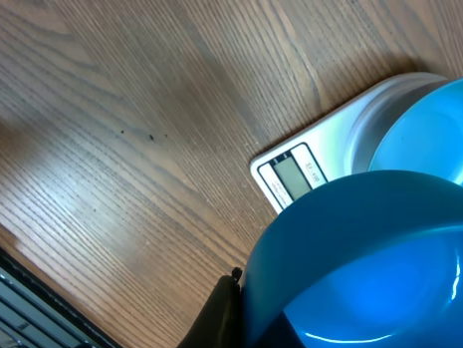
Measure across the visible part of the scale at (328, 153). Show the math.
Actual span ~ 18.4 cm
Opposite edges: (263, 193), (447, 81)
Span in the image = sqrt((447 - 263)**2 + (193 - 81)**2) = 215 px
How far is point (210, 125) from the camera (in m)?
0.315
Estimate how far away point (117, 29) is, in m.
0.275
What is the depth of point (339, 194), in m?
0.091
